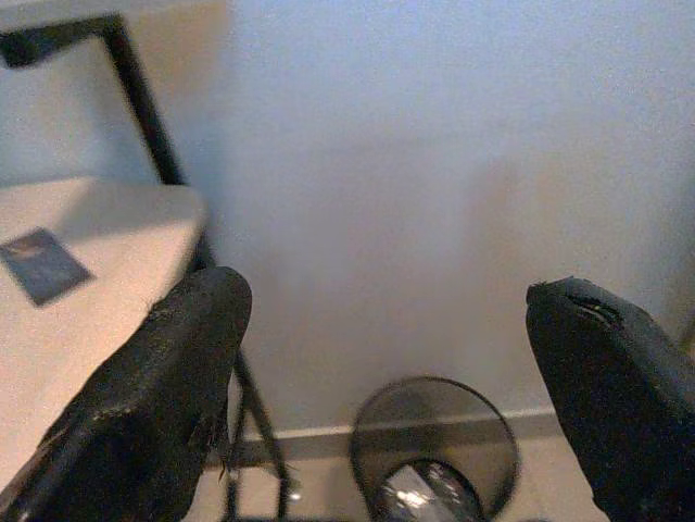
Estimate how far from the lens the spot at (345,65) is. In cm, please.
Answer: 44.9 cm
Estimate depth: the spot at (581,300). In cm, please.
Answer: 8.5 cm
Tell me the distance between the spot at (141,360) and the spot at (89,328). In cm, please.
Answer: 30.8 cm
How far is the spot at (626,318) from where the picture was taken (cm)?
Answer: 7.6 cm
